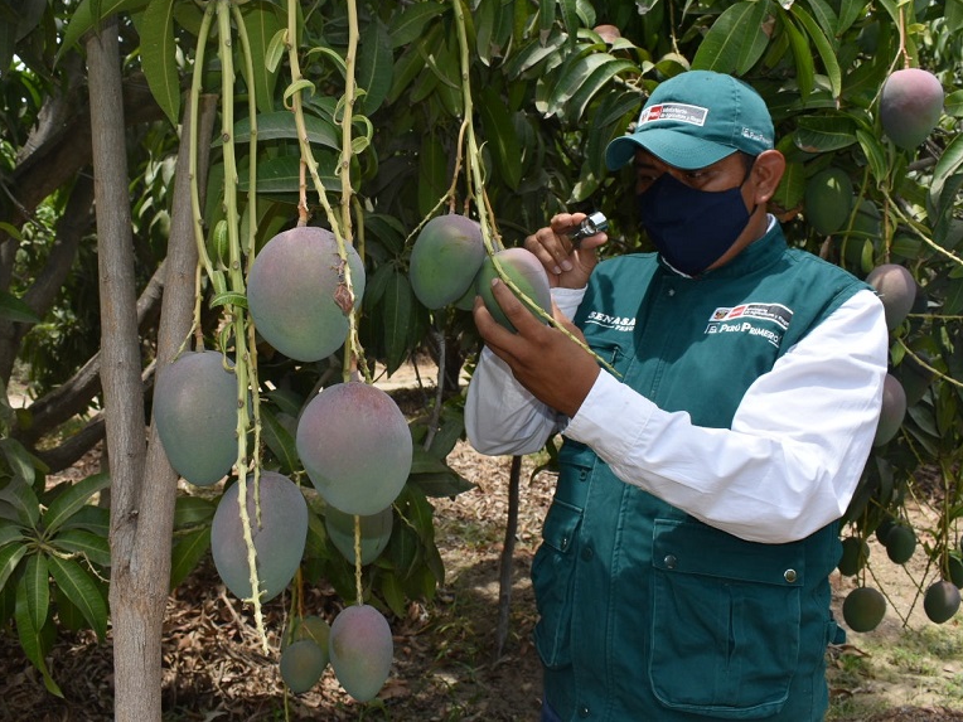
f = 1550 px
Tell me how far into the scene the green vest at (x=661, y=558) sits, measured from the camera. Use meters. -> Roughly 2.090 meters from the viewpoint.
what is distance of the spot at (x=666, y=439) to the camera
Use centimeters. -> Looks like 195.1 centimeters.
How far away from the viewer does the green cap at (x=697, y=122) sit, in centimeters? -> The depth is 209.8 centimeters.
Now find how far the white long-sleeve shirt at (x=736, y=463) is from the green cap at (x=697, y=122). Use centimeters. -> I'd say 47.2 centimeters.
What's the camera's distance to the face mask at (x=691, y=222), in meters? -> Approximately 2.161 meters.
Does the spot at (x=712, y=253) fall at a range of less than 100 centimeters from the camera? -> no
